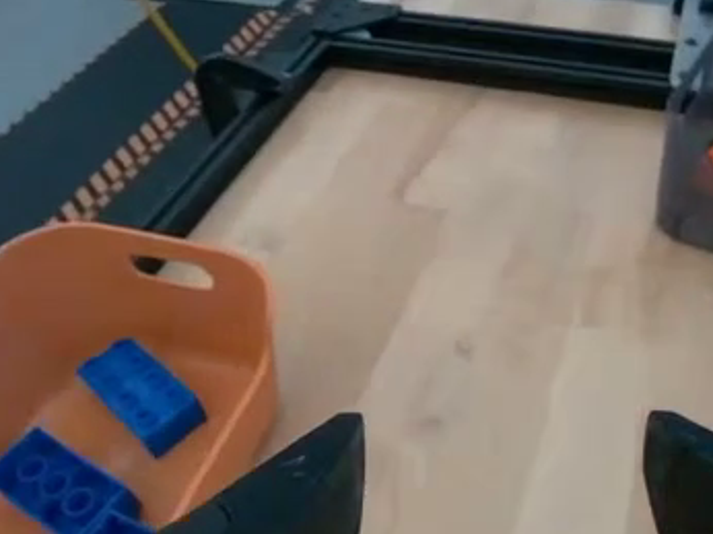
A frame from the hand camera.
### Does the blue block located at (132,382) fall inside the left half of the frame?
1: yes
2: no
1

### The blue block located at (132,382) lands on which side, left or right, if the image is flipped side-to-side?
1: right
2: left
1

